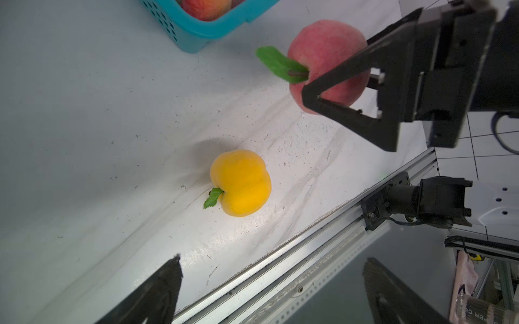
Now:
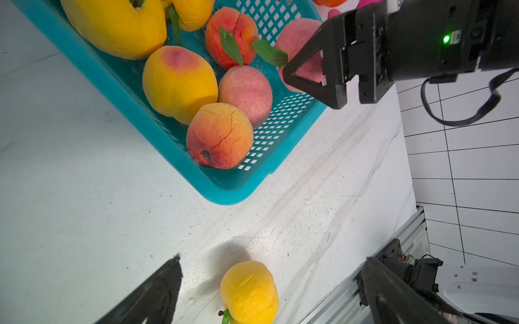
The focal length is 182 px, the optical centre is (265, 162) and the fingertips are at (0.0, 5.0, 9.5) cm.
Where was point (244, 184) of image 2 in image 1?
[217, 19]
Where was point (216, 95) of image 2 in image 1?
out of view
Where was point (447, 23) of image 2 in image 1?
out of view
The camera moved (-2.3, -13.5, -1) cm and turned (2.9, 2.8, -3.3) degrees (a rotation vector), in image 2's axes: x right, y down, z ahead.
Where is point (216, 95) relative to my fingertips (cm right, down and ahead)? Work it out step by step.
In image 1: out of view, so can't triangulate
Depth: about 21.4 cm
Right of the camera: about -5.7 cm
Down from the camera: about -7.3 cm
From the fingertips = (right, down, depth) - fingertips = (-5.7, -7.3, 21.4) - (0.0, 5.0, 9.5) = (-5.7, -12.3, 11.9) cm
Between the fingers? no
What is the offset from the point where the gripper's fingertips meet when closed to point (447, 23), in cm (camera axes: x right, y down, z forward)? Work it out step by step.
In image 1: out of view, so can't triangulate
Depth: about 11.8 cm
Right of the camera: about 11.8 cm
Down from the camera: about -8.5 cm
From the fingertips = (right, down, depth) - fingertips = (11.8, -8.5, 11.8) - (0.0, 5.0, 9.5) = (11.8, -13.5, 2.3) cm
Between the fingers? no
